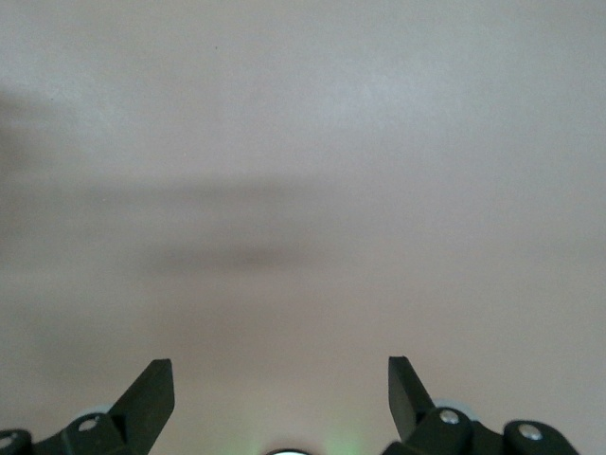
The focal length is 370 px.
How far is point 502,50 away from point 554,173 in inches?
7.37

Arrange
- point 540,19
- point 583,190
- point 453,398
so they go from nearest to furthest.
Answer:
1. point 540,19
2. point 583,190
3. point 453,398

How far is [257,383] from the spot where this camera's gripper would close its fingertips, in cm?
51.0

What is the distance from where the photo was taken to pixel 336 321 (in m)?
0.591

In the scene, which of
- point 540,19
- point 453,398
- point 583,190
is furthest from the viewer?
point 453,398

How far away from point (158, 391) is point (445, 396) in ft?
2.004

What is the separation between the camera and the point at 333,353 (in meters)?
0.606

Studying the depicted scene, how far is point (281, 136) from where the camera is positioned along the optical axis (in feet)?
1.704

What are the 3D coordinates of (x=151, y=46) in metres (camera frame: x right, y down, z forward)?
(-0.209, -0.247, 0.492)

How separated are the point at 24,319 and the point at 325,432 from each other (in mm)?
548

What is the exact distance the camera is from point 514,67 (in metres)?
0.482

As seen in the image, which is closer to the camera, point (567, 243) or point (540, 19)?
point (540, 19)

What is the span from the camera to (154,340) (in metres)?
0.609

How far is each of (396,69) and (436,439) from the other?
0.485m

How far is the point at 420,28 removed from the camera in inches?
18.65

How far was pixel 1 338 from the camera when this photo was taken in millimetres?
614

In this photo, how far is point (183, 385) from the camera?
0.628m

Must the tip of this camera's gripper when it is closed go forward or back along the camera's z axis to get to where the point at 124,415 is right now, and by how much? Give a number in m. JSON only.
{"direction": "back", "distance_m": 0.050}

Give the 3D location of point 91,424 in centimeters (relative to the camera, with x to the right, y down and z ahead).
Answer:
(-6.1, 5.5, 10.3)

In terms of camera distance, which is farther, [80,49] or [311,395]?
[311,395]

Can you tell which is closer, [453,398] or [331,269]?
[331,269]

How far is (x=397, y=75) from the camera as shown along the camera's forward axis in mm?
492

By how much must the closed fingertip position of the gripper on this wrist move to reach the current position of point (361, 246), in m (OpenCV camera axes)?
(0.096, -0.032, 0.394)

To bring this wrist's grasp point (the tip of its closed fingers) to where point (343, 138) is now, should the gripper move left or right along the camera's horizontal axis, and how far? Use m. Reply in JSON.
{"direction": "right", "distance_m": 0.064}

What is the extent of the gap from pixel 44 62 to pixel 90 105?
0.261 ft

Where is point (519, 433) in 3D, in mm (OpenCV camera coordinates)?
(56, 53, 95)

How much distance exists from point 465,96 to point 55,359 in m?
0.775
